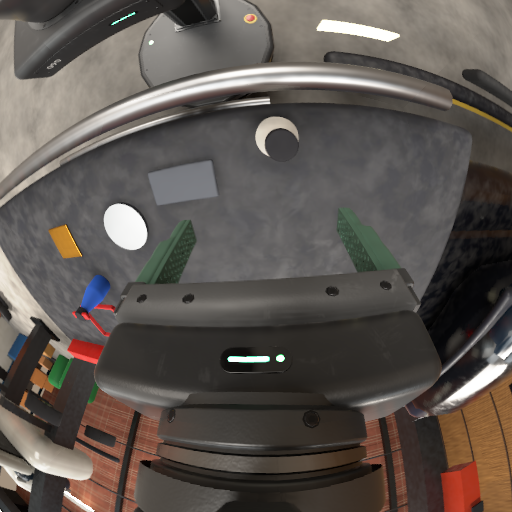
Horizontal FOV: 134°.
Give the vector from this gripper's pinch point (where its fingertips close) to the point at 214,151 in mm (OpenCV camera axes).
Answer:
(-66, -126, 123)

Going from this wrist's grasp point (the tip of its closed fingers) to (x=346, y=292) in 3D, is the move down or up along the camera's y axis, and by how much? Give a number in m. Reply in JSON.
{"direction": "down", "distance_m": 0.036}

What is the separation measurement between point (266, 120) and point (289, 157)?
79 mm

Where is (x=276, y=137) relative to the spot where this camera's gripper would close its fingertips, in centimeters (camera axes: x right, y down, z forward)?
(1.1, -7.8, 0.6)

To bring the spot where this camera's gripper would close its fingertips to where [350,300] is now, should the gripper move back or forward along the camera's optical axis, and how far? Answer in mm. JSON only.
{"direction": "back", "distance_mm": 96}

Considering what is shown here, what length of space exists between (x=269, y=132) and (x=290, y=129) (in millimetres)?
34

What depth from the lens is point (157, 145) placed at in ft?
0.908

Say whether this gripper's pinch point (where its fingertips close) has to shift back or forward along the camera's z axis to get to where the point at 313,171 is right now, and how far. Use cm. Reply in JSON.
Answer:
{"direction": "forward", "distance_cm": 13.6}

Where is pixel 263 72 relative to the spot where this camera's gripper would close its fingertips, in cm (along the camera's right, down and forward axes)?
(0.1, -16.5, 0.8)

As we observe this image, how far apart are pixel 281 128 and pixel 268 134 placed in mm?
14

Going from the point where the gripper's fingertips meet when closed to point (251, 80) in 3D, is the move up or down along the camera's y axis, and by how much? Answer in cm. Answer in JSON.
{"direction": "up", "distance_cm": 15.8}

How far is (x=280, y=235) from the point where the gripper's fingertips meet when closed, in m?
0.209

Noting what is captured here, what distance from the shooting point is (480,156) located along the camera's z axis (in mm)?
837

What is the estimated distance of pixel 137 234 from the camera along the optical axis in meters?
0.364

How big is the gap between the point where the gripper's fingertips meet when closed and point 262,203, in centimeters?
18.1

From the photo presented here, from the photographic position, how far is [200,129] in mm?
265

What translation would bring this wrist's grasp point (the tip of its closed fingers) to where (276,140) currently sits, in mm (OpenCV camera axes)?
(11, -75, 8)

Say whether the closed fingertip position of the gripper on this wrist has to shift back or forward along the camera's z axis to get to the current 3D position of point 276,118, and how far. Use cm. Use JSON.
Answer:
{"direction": "forward", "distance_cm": 5.0}

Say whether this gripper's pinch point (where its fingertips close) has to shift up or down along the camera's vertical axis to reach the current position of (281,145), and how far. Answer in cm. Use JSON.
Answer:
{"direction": "up", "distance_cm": 7.2}

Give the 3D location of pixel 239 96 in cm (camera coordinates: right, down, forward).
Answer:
(-6.7, -64.3, 71.7)
